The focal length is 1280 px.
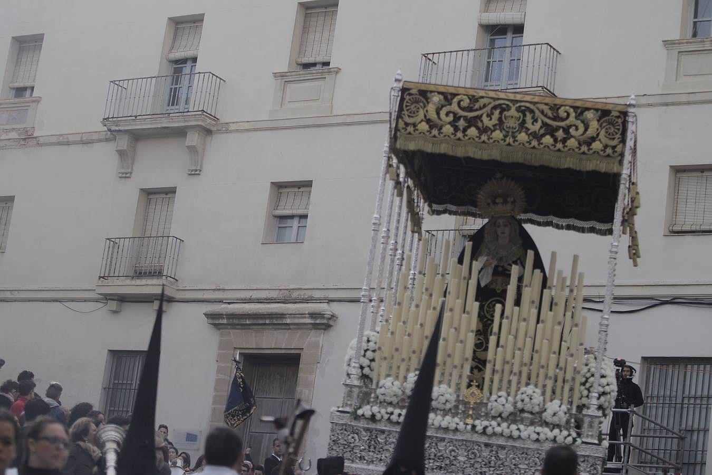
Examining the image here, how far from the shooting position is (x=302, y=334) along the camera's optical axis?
18.9 metres

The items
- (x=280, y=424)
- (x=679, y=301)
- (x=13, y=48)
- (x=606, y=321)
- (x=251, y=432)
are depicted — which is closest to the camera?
(x=280, y=424)

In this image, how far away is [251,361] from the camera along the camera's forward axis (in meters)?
19.6

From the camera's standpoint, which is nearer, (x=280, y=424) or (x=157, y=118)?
(x=280, y=424)

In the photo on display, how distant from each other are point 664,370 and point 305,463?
5055 millimetres

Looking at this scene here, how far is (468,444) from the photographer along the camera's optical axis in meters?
10.9

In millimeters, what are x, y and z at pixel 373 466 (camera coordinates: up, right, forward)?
(-1964, 147, 10945)

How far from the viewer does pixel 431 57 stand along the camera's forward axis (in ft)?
62.1

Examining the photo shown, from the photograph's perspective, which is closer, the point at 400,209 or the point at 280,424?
the point at 280,424

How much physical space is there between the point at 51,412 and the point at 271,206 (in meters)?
7.92

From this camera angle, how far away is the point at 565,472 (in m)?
5.66

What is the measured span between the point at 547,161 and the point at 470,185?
6.11 feet

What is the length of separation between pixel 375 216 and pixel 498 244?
4.51 feet

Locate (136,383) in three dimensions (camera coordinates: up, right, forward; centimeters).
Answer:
(-229, -343, 2002)

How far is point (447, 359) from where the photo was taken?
1112 centimetres

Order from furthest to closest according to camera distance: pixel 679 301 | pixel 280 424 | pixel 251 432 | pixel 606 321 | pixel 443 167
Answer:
pixel 251 432, pixel 679 301, pixel 443 167, pixel 606 321, pixel 280 424

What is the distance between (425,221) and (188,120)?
178 inches

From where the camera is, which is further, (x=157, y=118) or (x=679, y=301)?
(x=157, y=118)

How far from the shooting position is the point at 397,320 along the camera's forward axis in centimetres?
1133

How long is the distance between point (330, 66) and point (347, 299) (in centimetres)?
379

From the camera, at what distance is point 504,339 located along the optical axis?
10969 mm

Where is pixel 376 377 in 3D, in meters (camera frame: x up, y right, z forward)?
(-1.24, 0.18, 11.29)

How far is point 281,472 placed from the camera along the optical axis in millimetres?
7266
